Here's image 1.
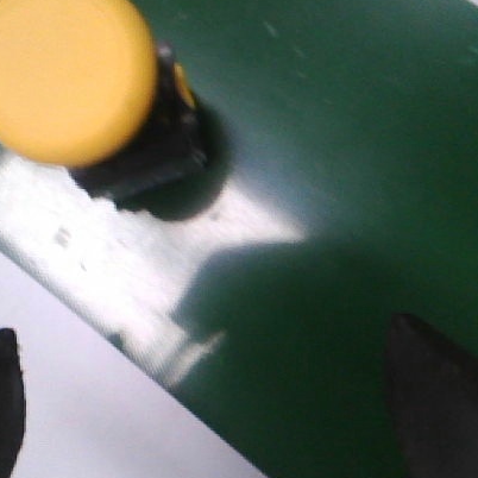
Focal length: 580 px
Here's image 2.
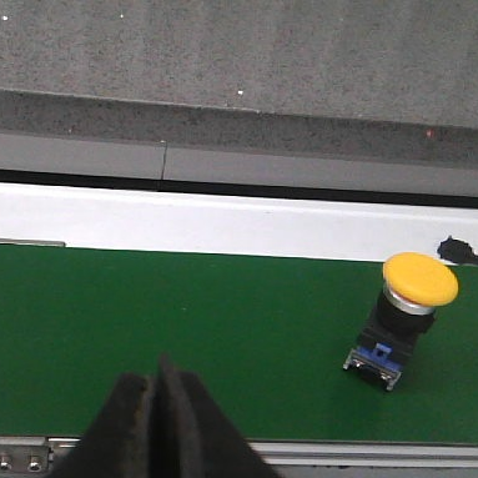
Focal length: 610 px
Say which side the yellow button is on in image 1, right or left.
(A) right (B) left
B
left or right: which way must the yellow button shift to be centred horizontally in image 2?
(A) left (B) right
A
